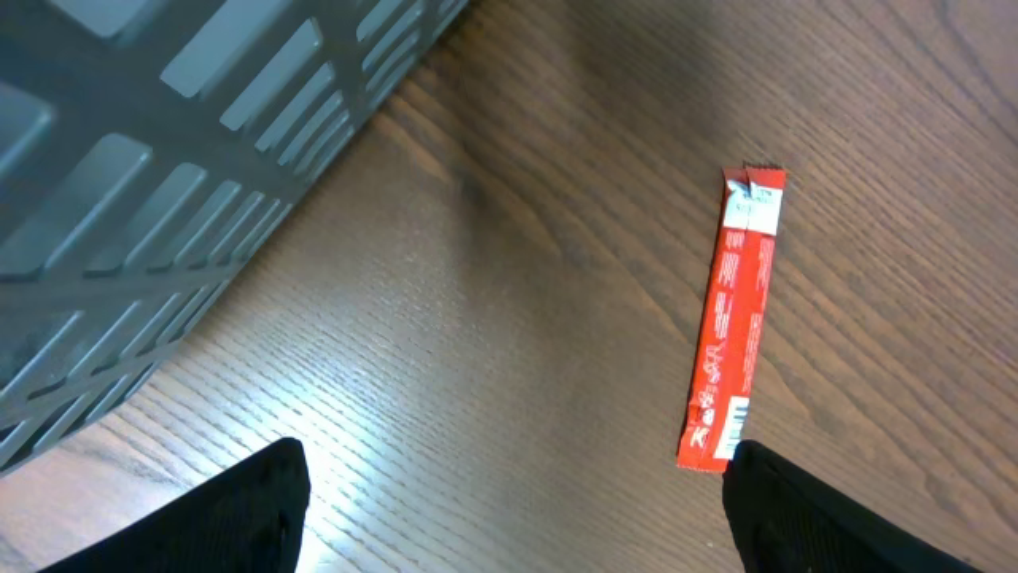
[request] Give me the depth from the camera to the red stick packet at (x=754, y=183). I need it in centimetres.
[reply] About 26.3 centimetres
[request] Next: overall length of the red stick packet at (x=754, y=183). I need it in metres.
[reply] About 0.156 metres
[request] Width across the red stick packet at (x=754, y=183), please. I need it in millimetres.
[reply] About 28 millimetres
